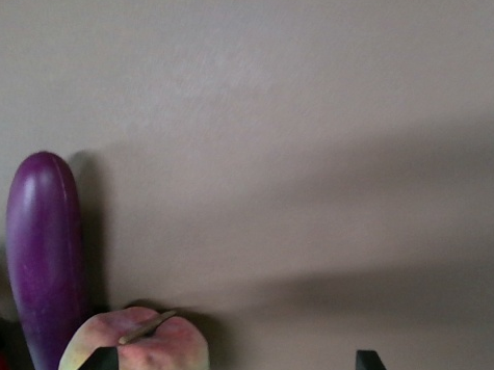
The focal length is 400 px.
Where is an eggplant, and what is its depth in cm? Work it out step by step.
Position in the image: (43, 220)
Edge pixels: (34, 153), (57, 367)
Size in pixels = √((57 − 34)² + (367 − 153)²) = 215 px
Physical size ≈ 12.4 cm
Depth = focal length × physical size / size in pixels = 400 × 12.4 / 215 = 23.1 cm
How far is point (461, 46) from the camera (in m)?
0.188
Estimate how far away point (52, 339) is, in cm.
22.9
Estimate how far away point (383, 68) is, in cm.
19.7
